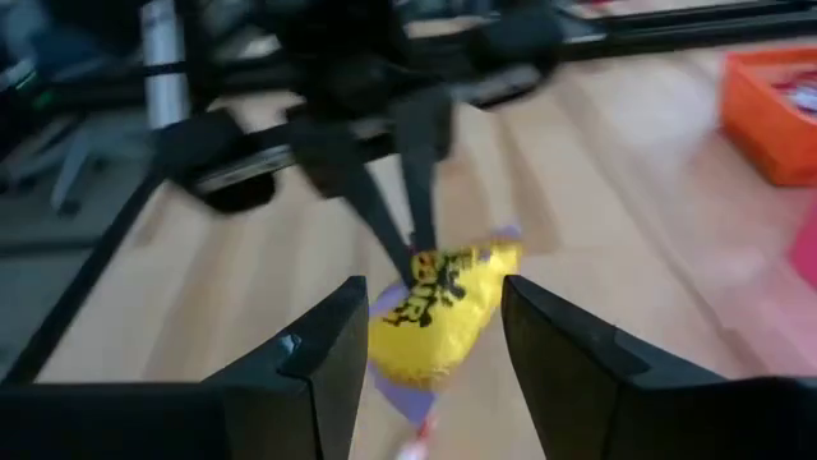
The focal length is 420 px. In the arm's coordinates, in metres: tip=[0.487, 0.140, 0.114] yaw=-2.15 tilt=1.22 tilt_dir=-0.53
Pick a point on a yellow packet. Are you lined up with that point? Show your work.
Yellow packet: at (424, 336)
Spot straight below the gripper: (452, 372)
Error right in the picture ≈ -0.009 m
Error up in the picture ≈ 0.012 m
Picture right, in the arm's axes = (cos(yaw), sin(yaw)) = (cos(-2.15), sin(-2.15)) = (-0.547, -0.837)
Picture up, in the arm's axes = (-sin(yaw), cos(yaw)) = (0.837, -0.547)
Move = error right × picture right + error up × picture up = -0.009 × (-0.547, -0.837) + 0.012 × (0.837, -0.547) = (0.015, 0.001) m
Goal = tip + move = (0.487, 0.140) + (0.015, 0.001) = (0.502, 0.141) m
Length of the move = √(0.015² + 0.001²) = 0.015 m
Lined up (within 0.02 m)? 0.015 < 0.02, so yes
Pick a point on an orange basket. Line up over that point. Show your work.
Orange basket: at (772, 132)
Spot straight below the gripper: (452, 372)
Error right in the picture ≈ 0.231 m
Error up in the picture ≈ 0.184 m
Picture right, in the arm's axes = (cos(yaw), sin(yaw)) = (cos(-2.15), sin(-2.15)) = (-0.547, -0.837)
Picture up, in the arm's axes = (-sin(yaw), cos(yaw)) = (0.837, -0.547)
Move = error right × picture right + error up × picture up = 0.231 × (-0.547, -0.837) + 0.184 × (0.837, -0.547) = (0.028, -0.294) m
Goal = tip + move = (0.487, 0.140) + (0.028, -0.294) = (0.515, -0.154) m
Length of the move = √(0.028² + (-0.294)²) = 0.295 m
Lined up to begin with (within 0.02 m)? 0.295 ≥ 0.02, so no
